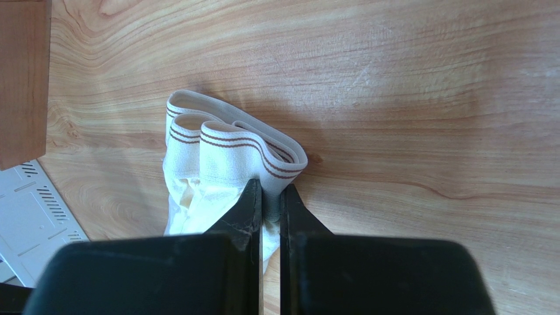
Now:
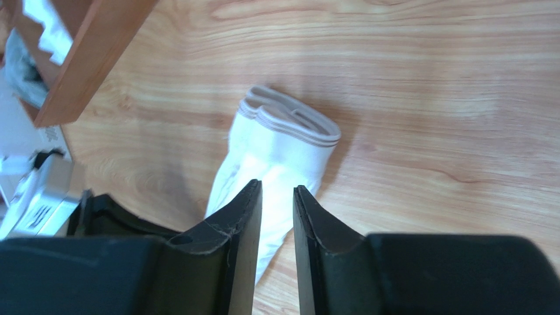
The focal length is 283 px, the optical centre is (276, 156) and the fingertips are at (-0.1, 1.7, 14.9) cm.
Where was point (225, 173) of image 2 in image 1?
[174, 199]
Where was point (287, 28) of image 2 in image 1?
[176, 10]
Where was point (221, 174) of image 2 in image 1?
[171, 201]
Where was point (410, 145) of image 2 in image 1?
[374, 153]
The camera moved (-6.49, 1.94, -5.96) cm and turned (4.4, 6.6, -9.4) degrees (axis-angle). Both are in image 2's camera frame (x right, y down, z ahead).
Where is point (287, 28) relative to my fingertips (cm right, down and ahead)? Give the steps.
In image 1: (176, 10)
Lens distortion: small
Without the rotation = (176, 10) rotated by (-4.4, -6.6, 9.4) degrees = (167, 14)
Parallax in x = 167 - 287 = -120 px
Pixels from centre = 167 - 276 = -109 px
Depth = (focal length * move right - pixels from centre * move ahead) / parallax = (283 * (-6.49) - (-109) * (-5.96)) / (-120) = (-1836.67 - 649.64) / (-120) = -2486.31 / (-120) = 20.7 cm
Right of the camera = (x - centre x) * depth / focal length = (287 - 276) * 20.7 / 283 = 0.8 cm
Down from the camera = (y - centre y) * depth / focal length = (28 - 156) * 20.7 / 283 = -9.4 cm
Offset = (right, down, depth) - fingertips = (0.8, -9.4, 20.7) - (-0.1, 1.7, 14.9) = (0.9, -11.1, 5.8) cm
Between the fingers? no
